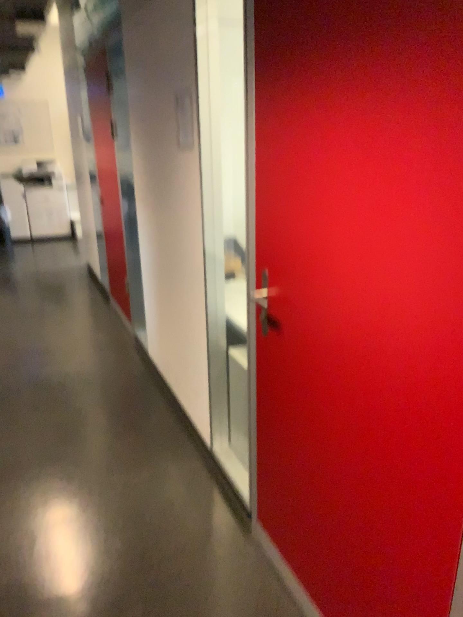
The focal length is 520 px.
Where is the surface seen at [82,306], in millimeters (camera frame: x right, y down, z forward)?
(-1321, 39, 4609)

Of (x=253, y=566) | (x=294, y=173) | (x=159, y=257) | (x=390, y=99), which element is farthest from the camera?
(x=159, y=257)

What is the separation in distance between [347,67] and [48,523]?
78.8 inches

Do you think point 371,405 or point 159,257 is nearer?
point 371,405

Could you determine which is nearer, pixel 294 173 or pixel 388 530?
pixel 388 530

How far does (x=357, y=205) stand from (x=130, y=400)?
220 centimetres

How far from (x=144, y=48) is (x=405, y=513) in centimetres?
229

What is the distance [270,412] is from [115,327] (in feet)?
8.29

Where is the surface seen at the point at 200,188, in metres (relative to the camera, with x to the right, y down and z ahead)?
(-0.12, -0.47, 2.12)

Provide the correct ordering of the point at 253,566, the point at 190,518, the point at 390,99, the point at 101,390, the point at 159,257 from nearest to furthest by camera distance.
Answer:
the point at 390,99
the point at 253,566
the point at 190,518
the point at 159,257
the point at 101,390

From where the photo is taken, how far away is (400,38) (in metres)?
0.97

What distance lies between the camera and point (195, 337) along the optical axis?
2479mm

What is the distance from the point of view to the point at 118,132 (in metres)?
3.72

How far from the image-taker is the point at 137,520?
2.12 metres

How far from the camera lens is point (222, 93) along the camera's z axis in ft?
6.66

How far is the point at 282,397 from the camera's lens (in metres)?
1.72

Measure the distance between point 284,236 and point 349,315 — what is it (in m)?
0.36

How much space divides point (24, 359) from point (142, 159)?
174cm

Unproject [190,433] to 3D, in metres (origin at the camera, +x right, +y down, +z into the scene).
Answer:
(-0.21, 0.69, 2.69)

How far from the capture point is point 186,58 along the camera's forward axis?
2.12 metres

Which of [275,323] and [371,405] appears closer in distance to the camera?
[371,405]

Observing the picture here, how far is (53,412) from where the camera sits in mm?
2934

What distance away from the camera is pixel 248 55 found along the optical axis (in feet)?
6.08
